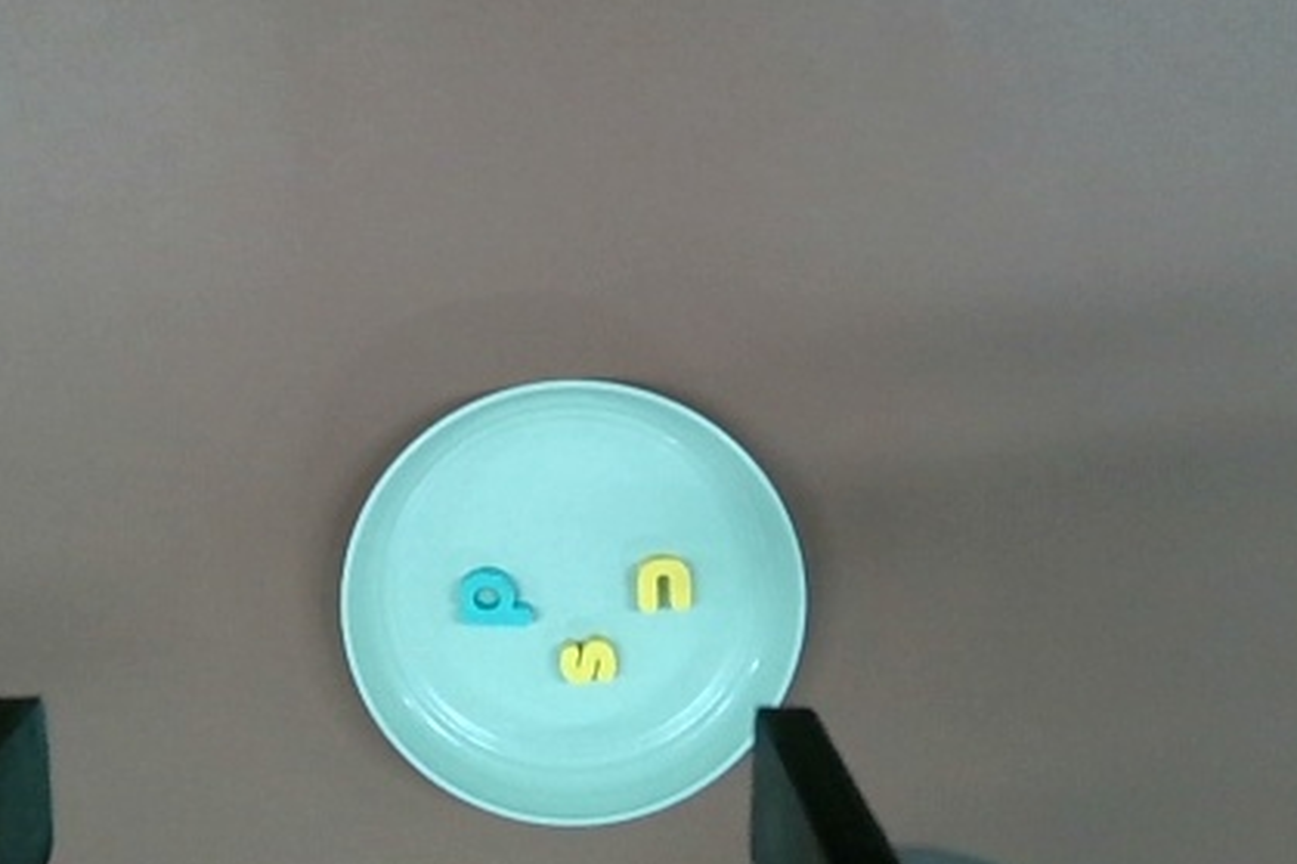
Range to the round mint-green plate?
527 millimetres
Set the gripper width for the round mint-green plate: how wide is it?
196 millimetres
